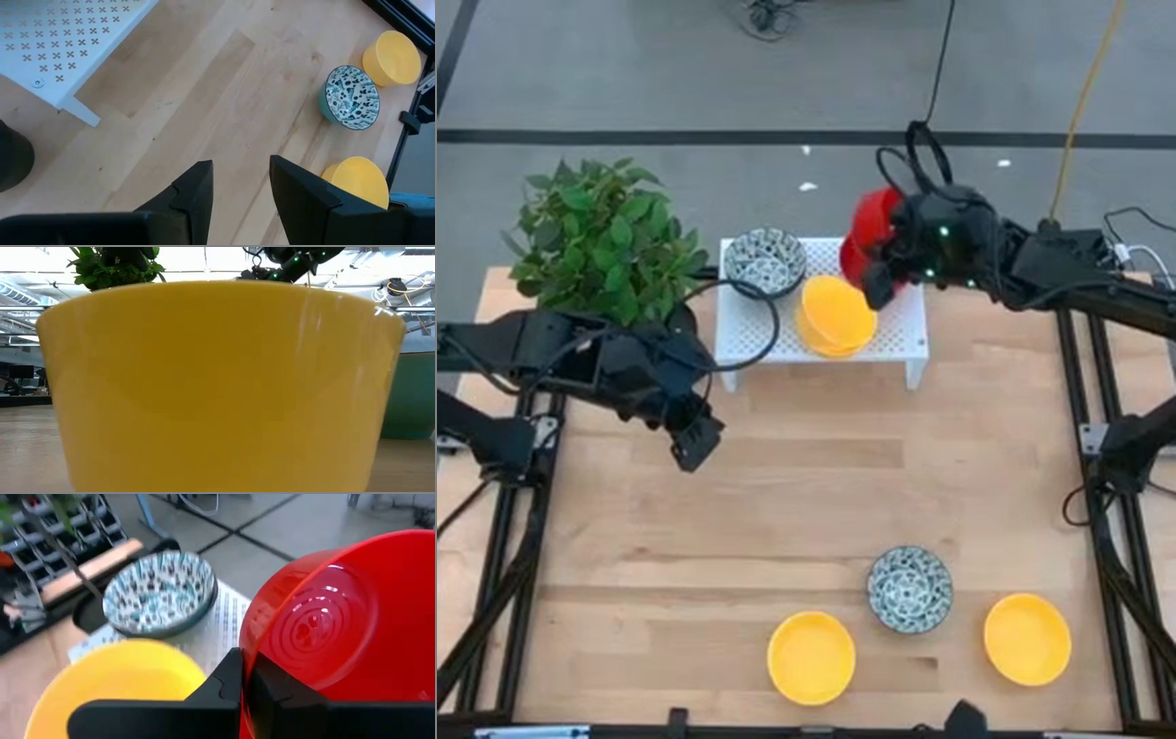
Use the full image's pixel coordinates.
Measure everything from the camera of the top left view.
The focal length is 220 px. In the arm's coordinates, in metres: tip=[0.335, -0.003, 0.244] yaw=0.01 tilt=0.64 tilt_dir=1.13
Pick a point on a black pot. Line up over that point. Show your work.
Black pot: at (10, 160)
Going straight down, the gripper lands at: (177, 170)
Gap right in the image ≈ -0.182 m
Gap up in the image ≈ 0.010 m
Image right, in the arm's axes = (cos(yaw), sin(yaw)) = (cos(0.01), sin(0.01)) = (1.000, 0.010)
Image up, in the arm's axes = (-sin(yaw), cos(yaw)) = (-0.010, 1.000)
Move = gap right × image right + gap up × image up = -0.182 × (1.000, 0.010) + 0.010 × (-0.010, 1.000) = (-0.182, 0.008) m
Target = tip + move = (0.335, -0.003) + (-0.182, 0.008) = (0.153, 0.005) m
Length of the move = √((-0.182)² + 0.008²) = 0.182 m
Lined up to begin with (within 0.02 m)? 0.182 ≥ 0.02, so no
